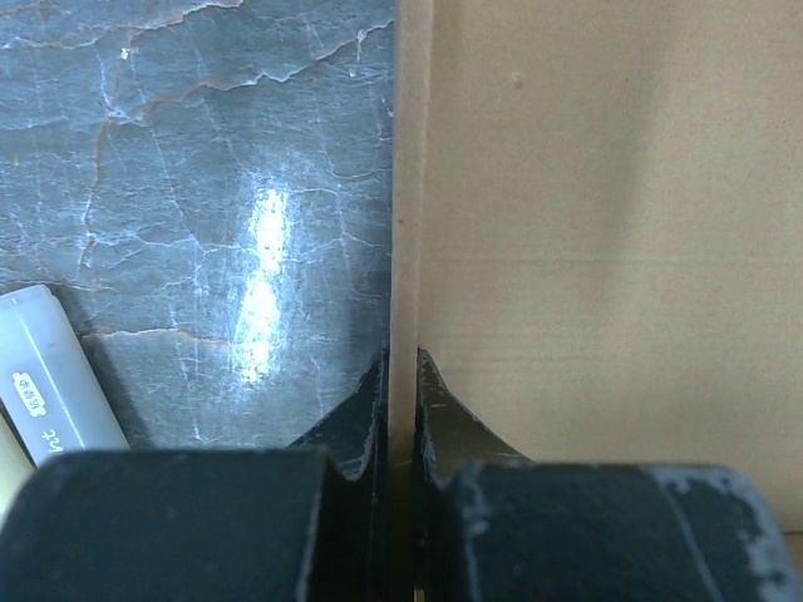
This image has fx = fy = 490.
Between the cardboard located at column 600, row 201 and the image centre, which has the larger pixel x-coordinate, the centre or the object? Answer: the object
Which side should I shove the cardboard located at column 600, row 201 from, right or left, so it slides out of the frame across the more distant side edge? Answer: right
